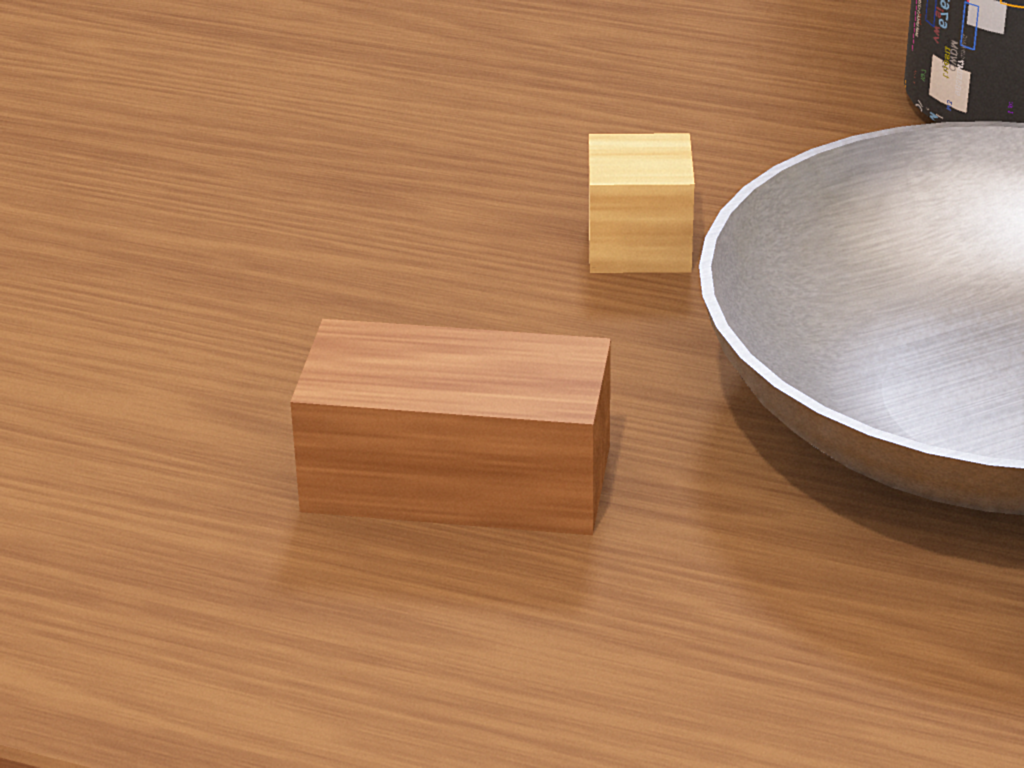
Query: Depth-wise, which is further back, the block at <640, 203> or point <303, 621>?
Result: the block at <640, 203>
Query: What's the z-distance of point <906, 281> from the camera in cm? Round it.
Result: 69 centimeters
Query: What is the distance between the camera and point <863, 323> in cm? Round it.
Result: 68 centimeters
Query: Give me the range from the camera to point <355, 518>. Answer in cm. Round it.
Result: 62 centimeters
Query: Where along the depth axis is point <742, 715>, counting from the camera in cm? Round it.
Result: 56 centimeters
